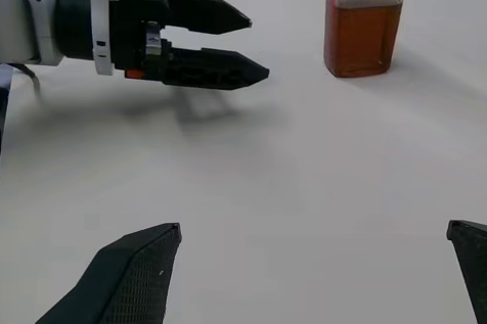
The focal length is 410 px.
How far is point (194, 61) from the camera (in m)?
0.282
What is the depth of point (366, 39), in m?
0.330
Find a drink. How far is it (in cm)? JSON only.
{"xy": [360, 34], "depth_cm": 32.7}
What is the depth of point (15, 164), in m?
0.268
